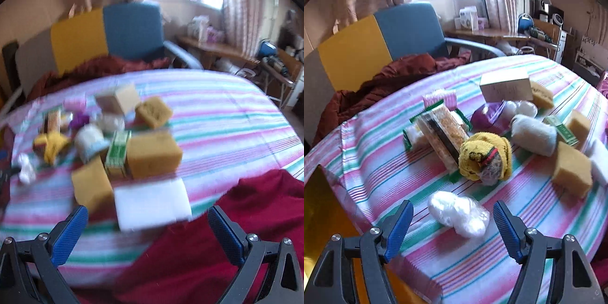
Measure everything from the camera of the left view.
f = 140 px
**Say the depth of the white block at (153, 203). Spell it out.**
eighteen centimetres

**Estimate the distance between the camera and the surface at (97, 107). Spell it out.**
thirty-five centimetres

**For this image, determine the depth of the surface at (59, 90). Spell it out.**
forty-eight centimetres

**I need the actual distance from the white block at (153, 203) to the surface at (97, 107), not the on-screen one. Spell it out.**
twenty-nine centimetres

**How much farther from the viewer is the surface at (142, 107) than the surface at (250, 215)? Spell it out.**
twelve centimetres

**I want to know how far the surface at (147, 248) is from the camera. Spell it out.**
sixteen centimetres

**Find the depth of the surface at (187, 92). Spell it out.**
thirty-eight centimetres

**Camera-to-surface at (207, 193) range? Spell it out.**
twenty-one centimetres

